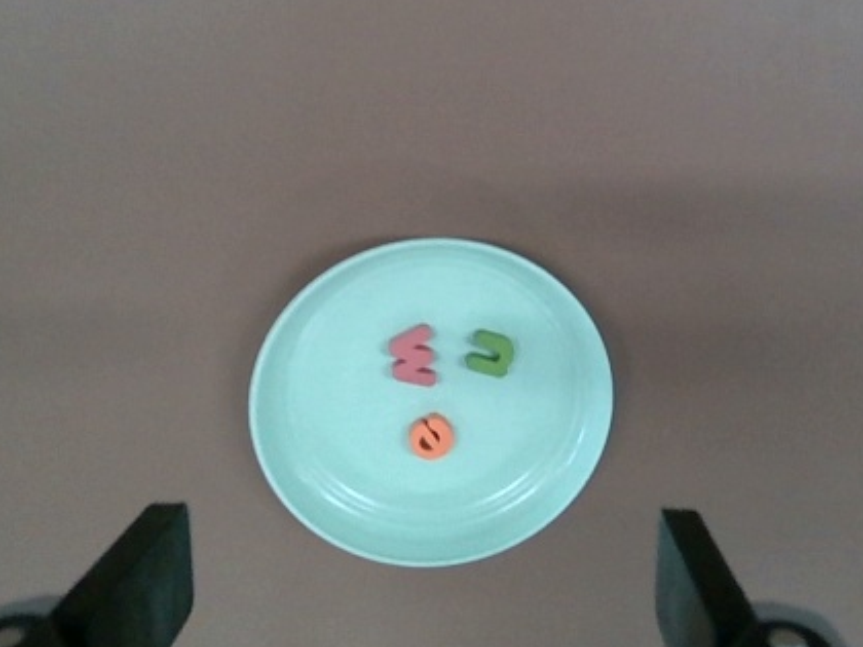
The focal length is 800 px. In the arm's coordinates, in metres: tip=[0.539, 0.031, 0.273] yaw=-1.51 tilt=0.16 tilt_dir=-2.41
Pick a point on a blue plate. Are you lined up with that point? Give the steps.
Blue plate: at (340, 399)
Spot straight below the gripper: (407, 228)
Gap right in the picture ≈ -0.041 m
Gap up in the picture ≈ -0.096 m
Picture right, in the arm's axes = (cos(yaw), sin(yaw)) = (cos(-1.51), sin(-1.51)) = (0.061, -0.998)
Picture up, in the arm's axes = (-sin(yaw), cos(yaw)) = (0.998, 0.061)
Move = gap right * picture right + gap up * picture up = -0.041 * (0.061, -0.998) + (-0.096) * (0.998, 0.061) = (-0.098, 0.035) m
New position = tip + move = (0.539, 0.031) + (-0.098, 0.035) = (0.441, 0.066) m
Distance to move = sqrt((-0.098)^2 + 0.035^2) = 0.104 m
Lined up (within 0.02 m)? 0.104 >= 0.02, so no
